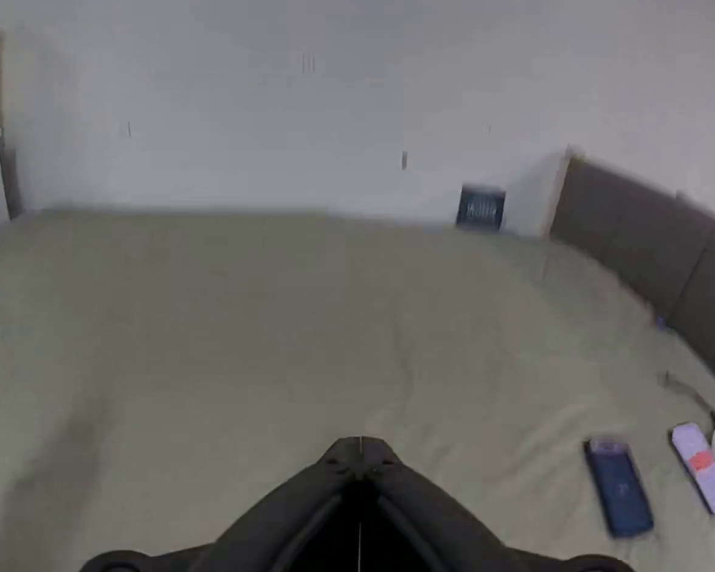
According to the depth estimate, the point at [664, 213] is 0.622 m from the camera.
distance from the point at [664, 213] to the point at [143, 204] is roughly 1.618 m
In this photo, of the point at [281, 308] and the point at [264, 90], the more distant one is the point at [264, 90].
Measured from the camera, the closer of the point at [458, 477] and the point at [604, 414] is the point at [458, 477].
